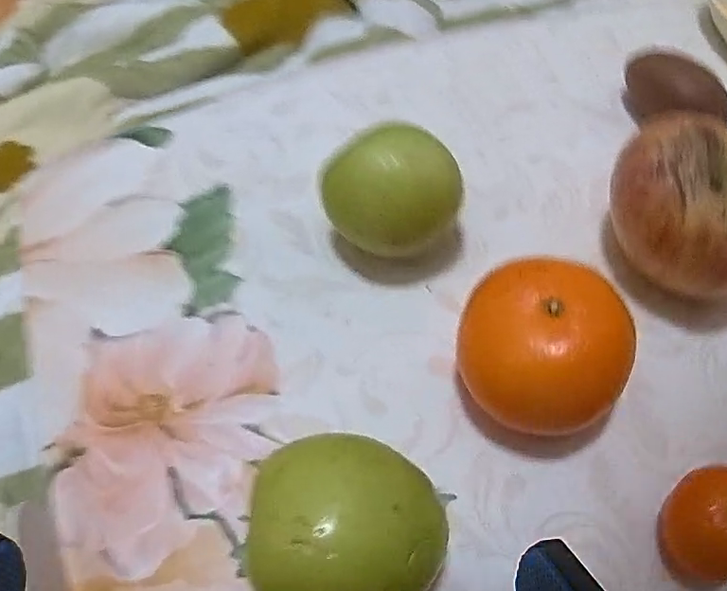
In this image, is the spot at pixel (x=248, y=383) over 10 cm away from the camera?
yes

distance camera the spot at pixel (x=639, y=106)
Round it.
28 cm

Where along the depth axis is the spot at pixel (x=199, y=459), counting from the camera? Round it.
19 cm

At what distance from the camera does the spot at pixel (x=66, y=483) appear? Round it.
18 cm

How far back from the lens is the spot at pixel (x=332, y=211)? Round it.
21 cm

